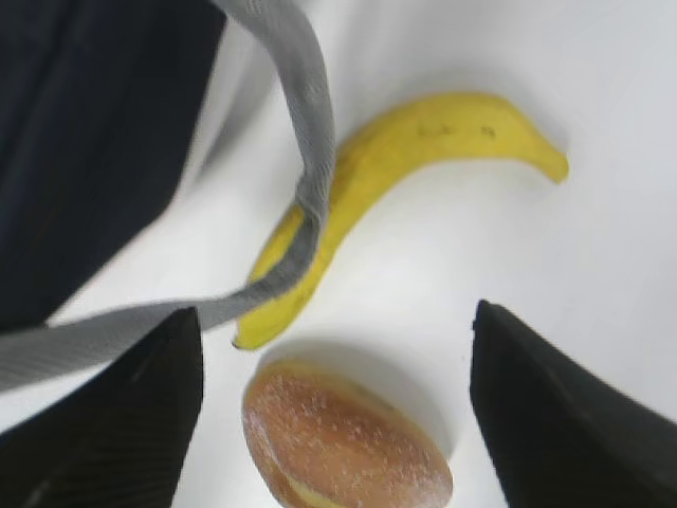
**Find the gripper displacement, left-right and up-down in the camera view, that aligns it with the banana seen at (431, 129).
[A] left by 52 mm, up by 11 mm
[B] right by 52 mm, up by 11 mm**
B

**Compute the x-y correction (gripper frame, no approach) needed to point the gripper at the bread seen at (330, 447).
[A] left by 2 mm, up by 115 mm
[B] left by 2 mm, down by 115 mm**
B

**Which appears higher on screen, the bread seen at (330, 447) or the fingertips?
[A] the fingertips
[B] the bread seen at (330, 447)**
A

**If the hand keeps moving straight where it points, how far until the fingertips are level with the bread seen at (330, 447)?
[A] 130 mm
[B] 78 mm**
B

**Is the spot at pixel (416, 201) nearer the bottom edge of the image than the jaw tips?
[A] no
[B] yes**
A

